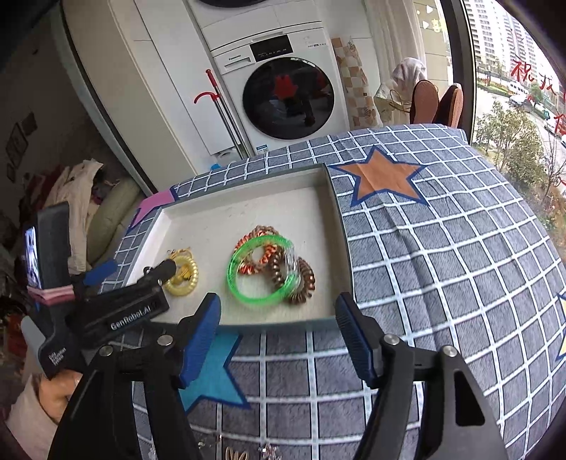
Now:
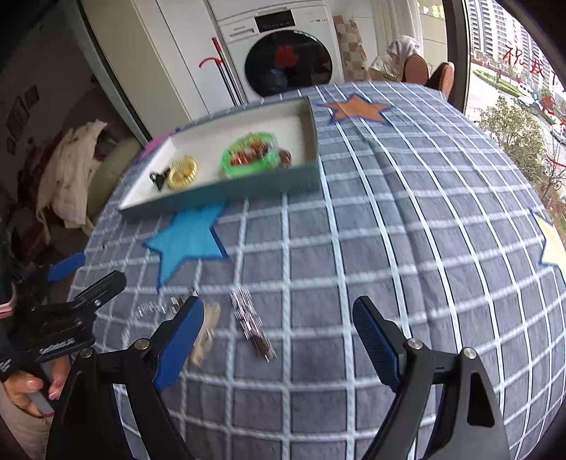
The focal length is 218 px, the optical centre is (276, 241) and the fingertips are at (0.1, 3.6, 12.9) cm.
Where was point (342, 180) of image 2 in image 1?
[378, 305]
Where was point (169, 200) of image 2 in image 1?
[170, 327]
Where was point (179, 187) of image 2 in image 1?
[180, 292]
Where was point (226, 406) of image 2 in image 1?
out of view
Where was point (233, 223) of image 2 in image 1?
[251, 364]
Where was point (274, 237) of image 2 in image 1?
[299, 390]
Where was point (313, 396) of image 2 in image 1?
out of view
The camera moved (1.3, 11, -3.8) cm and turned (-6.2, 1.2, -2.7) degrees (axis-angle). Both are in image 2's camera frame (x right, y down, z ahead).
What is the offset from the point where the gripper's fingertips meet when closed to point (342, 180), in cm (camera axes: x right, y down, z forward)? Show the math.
Match in image 1: (378, 305)
Lens distortion: too large to triangulate
Estimated depth: about 21.7 cm
Right of the camera: about 6.9 cm
Down from the camera: about -6.5 cm
Offset = (right, down, depth) - fingertips = (6.9, -6.5, 21.7) - (0.1, 3.6, 12.9) = (6.8, -10.1, 8.8) cm
Would closing now pinch that exact spot? no
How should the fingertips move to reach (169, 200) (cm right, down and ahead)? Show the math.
Match in image 1: (170, 327)
Lens distortion: too large to triangulate
Estimated depth: about 23.8 cm
Right of the camera: about -13.0 cm
Down from the camera: about -5.0 cm
Offset = (right, down, depth) - fingertips = (-13.0, -5.0, 23.8) - (0.1, 3.6, 12.9) = (-13.1, -8.6, 10.9) cm
Would closing now pinch that exact spot? no
